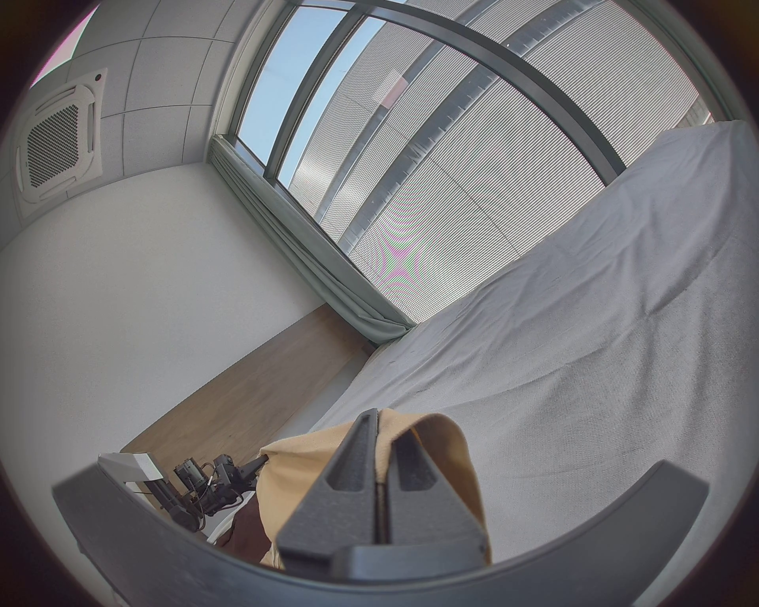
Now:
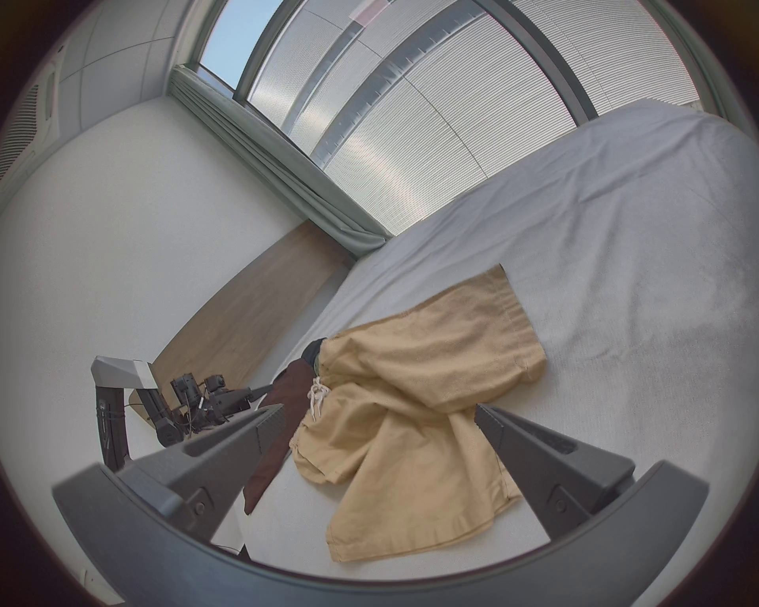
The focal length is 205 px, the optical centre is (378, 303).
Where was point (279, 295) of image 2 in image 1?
[288, 383]
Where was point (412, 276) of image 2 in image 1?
[423, 400]
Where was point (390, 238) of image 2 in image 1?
[412, 328]
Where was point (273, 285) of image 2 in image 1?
[282, 371]
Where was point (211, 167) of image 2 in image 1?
[238, 242]
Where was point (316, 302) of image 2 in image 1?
[327, 393]
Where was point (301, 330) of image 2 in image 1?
[306, 423]
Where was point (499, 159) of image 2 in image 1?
[526, 235]
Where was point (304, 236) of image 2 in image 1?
[322, 320]
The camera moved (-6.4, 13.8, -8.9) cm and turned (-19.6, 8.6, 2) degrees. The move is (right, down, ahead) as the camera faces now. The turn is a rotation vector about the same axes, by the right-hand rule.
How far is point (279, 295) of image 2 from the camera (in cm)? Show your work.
In image 1: (288, 383)
Lens distortion: too large to triangulate
Estimated depth: about 106.1 cm
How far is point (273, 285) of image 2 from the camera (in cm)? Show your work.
In image 1: (282, 371)
Lens distortion: too large to triangulate
Estimated depth: about 105.6 cm
